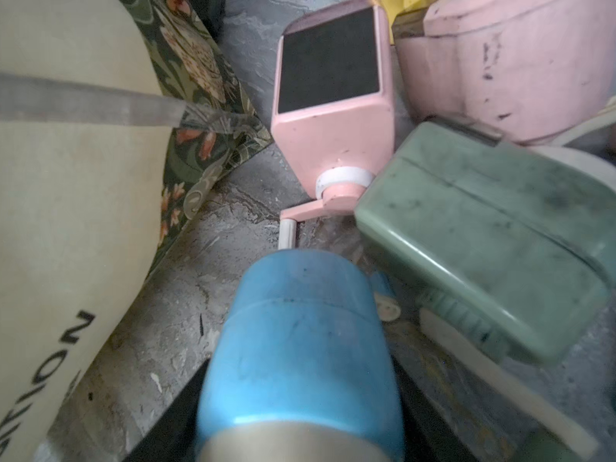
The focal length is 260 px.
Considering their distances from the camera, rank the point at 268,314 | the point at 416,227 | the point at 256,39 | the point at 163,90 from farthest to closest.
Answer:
the point at 256,39 > the point at 163,90 > the point at 416,227 > the point at 268,314

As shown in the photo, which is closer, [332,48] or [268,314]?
[268,314]

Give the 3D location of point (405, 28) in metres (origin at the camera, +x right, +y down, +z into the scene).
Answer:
(0.052, -0.100, 0.137)

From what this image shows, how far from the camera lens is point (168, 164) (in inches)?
5.06

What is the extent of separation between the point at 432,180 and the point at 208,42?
18.5cm

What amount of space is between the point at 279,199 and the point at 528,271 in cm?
14.3

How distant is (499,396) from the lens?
11.9 centimetres

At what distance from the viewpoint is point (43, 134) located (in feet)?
0.25

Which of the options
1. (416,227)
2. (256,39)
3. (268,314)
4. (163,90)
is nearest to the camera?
(268,314)

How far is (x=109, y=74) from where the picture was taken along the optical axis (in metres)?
0.10

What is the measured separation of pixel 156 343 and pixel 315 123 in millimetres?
175

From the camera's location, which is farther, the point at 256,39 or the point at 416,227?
the point at 256,39

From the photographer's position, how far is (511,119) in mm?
111

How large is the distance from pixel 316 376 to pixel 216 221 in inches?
6.37

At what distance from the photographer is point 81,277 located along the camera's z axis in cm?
9.7

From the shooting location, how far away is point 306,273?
0.08 metres

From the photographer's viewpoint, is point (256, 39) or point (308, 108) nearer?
point (308, 108)

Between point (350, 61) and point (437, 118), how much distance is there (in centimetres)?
4.3

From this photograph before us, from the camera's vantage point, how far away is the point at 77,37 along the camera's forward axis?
0.09 metres

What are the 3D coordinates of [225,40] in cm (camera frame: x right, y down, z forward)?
(-9.1, -19.6, 28.1)

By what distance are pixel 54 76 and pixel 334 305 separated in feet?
0.36

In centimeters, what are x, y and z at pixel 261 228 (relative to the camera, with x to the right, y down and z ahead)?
(-3.4, -0.2, 18.6)

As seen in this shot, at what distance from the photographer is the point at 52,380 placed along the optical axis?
0.10 meters
